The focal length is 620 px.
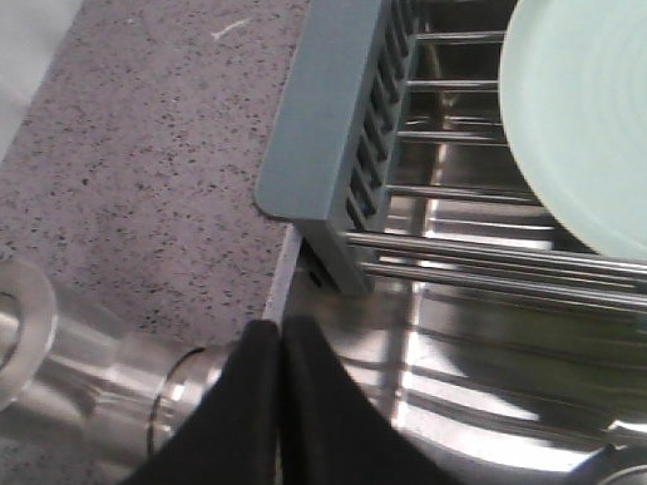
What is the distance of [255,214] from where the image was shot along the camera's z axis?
0.28 metres

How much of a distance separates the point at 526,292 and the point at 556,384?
157 millimetres

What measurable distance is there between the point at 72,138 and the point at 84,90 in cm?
3.5

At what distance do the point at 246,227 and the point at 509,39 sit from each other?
0.515ft

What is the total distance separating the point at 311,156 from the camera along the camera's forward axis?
0.28 meters

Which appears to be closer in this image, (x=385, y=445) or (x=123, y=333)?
(x=385, y=445)

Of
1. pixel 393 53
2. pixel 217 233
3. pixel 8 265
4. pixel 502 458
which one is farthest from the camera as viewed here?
pixel 502 458

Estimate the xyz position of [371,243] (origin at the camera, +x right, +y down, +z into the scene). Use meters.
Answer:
(0.021, 0.000, 0.274)

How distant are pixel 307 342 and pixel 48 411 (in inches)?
4.01

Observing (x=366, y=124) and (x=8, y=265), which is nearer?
(x=8, y=265)

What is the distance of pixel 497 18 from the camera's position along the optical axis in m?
0.36

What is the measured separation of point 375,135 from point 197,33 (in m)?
0.12

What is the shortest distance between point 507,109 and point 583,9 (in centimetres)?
6.1

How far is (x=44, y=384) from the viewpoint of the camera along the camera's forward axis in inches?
6.51

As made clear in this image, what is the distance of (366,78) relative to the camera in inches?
11.74

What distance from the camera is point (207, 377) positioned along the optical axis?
0.642 ft

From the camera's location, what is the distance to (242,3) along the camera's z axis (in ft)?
1.15

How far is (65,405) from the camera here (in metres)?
0.17

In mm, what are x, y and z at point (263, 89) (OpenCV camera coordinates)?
(-31, -79, 314)

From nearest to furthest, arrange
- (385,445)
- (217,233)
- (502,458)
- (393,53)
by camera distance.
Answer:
(385,445) → (217,233) → (393,53) → (502,458)

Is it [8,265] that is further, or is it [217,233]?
[217,233]

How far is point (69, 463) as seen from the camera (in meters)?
0.24

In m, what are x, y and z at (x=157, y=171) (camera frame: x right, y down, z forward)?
(-0.085, -0.036, 0.308)
